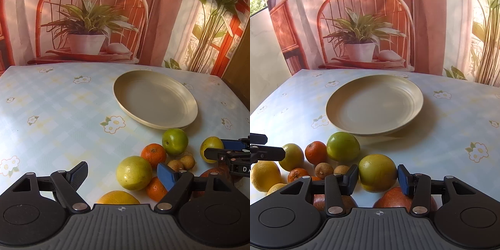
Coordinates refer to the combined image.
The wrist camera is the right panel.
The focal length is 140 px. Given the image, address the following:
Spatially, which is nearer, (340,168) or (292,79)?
(340,168)

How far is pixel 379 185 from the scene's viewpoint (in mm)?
127

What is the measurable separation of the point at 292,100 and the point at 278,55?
0.732 m

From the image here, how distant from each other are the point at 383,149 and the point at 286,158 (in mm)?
157

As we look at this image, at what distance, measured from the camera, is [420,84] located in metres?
0.350

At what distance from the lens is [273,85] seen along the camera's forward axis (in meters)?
0.877

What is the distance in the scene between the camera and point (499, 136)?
0.202m

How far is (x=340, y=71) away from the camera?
47.2 cm

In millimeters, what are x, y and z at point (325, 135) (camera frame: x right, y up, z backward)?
(-95, -19, -265)

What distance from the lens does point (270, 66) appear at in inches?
30.78

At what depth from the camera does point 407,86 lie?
1.020ft

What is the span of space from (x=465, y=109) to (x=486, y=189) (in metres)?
0.178

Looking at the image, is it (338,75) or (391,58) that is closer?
(338,75)

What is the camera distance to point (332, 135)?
7.99 inches

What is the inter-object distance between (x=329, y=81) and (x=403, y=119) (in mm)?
286

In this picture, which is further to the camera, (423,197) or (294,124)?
(294,124)

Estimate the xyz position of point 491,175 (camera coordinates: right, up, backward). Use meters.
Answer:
(0.179, -0.075, -0.157)
